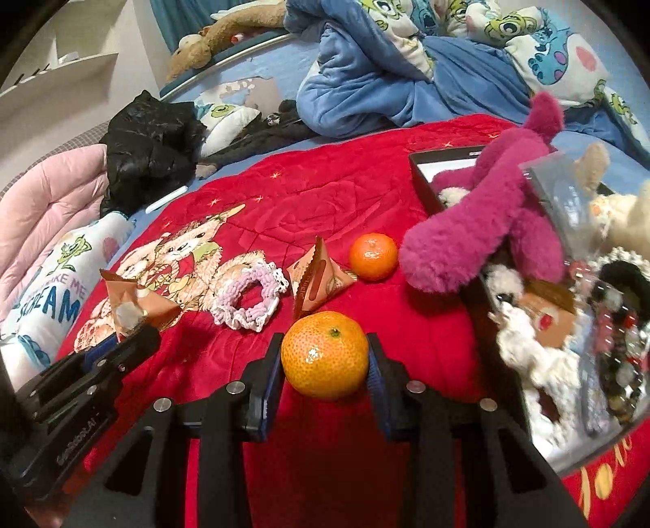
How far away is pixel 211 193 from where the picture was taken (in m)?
0.495

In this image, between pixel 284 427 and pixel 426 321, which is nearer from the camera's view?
pixel 284 427

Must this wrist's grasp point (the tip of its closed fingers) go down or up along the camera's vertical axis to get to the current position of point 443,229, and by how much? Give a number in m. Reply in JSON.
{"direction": "up", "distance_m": 0.058}

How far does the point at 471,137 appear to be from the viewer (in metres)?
0.357

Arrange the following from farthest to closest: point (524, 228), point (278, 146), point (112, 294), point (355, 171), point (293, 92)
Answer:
point (293, 92) > point (278, 146) > point (355, 171) > point (112, 294) > point (524, 228)

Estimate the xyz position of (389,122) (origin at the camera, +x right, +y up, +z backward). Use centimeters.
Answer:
(18.1, 41.9, -57.5)

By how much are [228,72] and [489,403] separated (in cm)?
135.5

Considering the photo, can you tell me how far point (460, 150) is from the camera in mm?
245

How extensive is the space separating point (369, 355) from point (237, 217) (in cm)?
33.3

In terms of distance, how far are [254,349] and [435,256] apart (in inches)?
5.33

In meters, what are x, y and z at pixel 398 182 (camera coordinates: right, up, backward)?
(0.098, 0.122, -0.301)

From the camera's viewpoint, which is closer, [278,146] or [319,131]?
[319,131]

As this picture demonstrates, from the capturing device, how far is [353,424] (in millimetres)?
113

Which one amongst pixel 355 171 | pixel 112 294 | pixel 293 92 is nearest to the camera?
pixel 112 294

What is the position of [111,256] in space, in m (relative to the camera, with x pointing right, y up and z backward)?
(-0.554, 0.050, -0.476)

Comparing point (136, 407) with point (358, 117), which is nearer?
point (136, 407)

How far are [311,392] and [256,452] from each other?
0.066 meters

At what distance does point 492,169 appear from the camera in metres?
0.104

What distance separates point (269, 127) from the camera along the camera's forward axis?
0.789 metres

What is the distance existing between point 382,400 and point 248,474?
0.095m

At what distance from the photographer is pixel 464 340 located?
0.411 feet

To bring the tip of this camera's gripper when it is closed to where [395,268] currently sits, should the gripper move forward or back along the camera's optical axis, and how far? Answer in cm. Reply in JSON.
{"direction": "forward", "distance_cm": 5.9}

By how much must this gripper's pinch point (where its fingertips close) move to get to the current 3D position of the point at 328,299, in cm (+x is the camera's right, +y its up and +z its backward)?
(0.3, 1.9, -5.9)

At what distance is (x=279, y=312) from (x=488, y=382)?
15.2cm

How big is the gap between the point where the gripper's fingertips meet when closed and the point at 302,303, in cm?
5.2

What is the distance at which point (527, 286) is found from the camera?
10.2 centimetres

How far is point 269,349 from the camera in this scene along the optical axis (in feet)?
0.335
